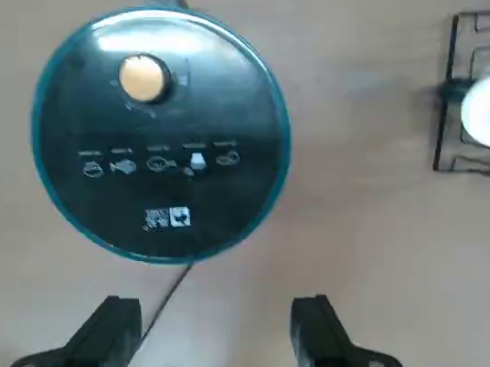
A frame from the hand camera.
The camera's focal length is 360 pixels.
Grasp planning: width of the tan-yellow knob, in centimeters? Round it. 3 cm.
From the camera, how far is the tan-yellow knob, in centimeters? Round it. 25 cm.
